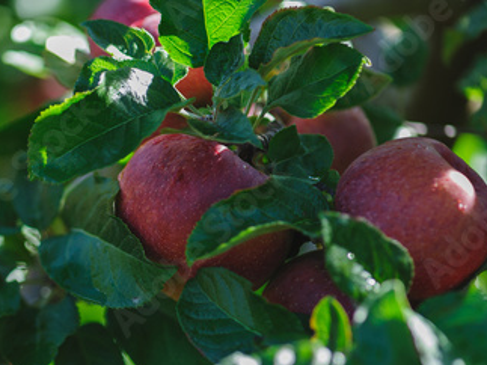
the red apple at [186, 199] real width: 3 in
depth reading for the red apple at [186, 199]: 21 in
